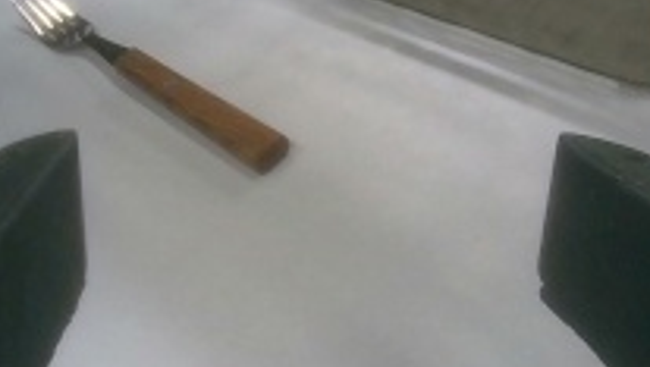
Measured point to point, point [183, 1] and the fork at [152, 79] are 7.7 cm apart.
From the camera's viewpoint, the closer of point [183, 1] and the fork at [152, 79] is the fork at [152, 79].
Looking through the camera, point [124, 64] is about 29.0 cm away.
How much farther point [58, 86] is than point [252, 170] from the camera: 5.7 cm.
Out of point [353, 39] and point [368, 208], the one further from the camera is point [353, 39].
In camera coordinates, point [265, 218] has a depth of 23.4 cm.
